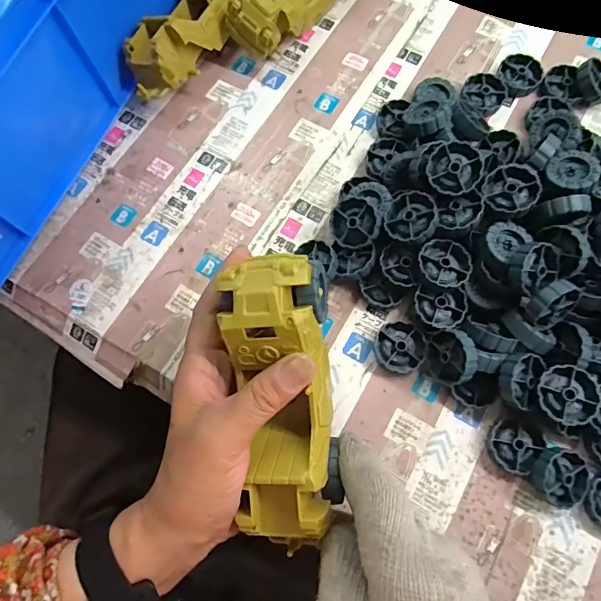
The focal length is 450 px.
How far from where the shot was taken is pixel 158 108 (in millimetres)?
435

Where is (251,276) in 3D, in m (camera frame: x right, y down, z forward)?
(-0.027, -0.013, 0.252)

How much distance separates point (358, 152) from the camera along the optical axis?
40.8 cm

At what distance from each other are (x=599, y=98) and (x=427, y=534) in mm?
403

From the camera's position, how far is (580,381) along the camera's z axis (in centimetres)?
31.0

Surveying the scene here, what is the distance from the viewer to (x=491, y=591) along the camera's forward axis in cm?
30.8

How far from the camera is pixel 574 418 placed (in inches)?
12.08

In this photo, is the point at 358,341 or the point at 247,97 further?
the point at 247,97

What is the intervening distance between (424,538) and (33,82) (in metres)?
0.406

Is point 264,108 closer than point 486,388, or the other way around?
point 486,388

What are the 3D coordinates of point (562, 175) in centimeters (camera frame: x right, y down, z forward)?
(20.5, -9.8, 35.3)

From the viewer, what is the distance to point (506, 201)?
1.098 ft

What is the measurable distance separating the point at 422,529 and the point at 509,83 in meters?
0.389

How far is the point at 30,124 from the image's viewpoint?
1.171ft

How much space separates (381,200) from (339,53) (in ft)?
0.603

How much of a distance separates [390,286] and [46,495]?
0.377 m

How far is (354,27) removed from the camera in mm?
450

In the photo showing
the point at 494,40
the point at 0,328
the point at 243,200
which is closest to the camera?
the point at 243,200

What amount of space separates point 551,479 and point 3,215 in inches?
17.83

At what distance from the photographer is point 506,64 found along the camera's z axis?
423mm

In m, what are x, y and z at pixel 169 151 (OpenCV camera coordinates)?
(-0.122, -0.139, 0.421)

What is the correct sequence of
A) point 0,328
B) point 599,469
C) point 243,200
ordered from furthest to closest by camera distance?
point 0,328 > point 243,200 > point 599,469

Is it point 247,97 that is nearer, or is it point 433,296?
point 433,296
